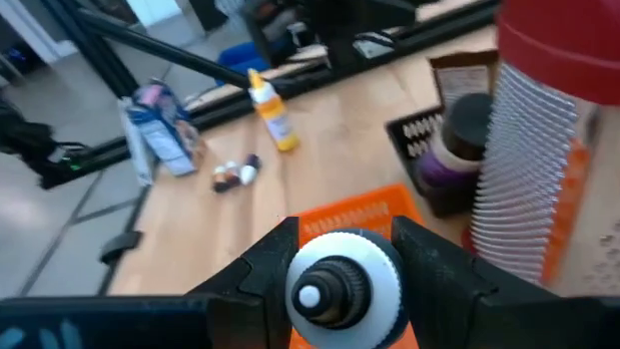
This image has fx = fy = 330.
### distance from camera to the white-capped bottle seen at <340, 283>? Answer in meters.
0.074 m.

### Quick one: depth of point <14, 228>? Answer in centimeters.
244.4 cm.

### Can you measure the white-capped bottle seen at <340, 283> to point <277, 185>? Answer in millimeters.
344 mm.

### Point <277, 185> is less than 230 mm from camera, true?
No.

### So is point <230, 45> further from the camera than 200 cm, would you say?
Yes.

